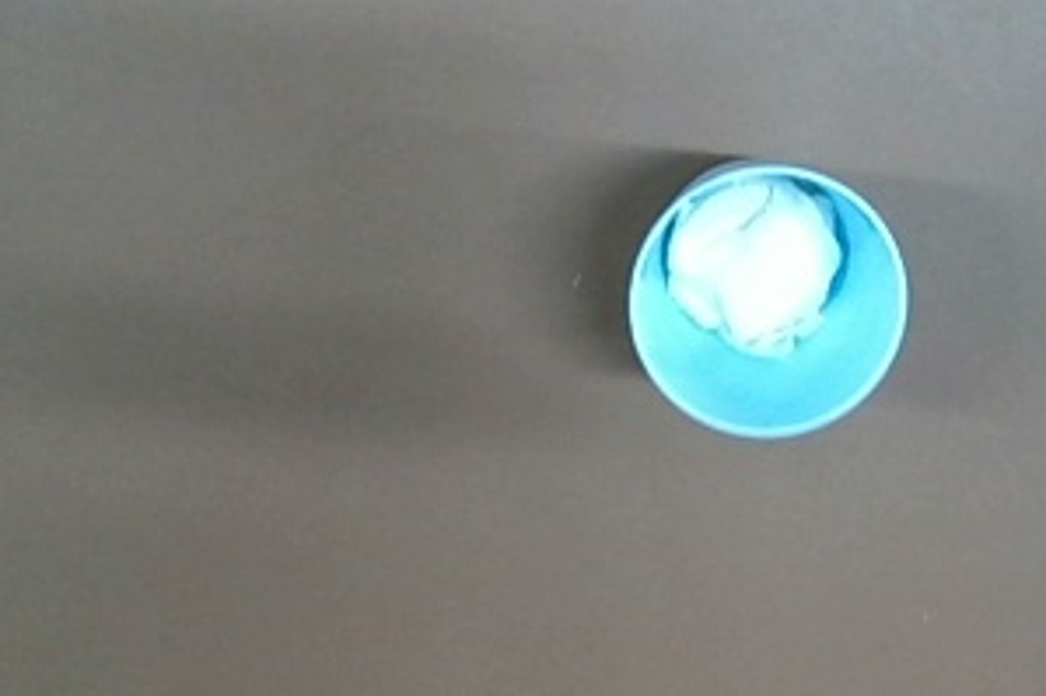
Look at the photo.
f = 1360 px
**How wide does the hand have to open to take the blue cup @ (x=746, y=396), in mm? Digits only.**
85

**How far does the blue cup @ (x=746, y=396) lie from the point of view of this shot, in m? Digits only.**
0.423

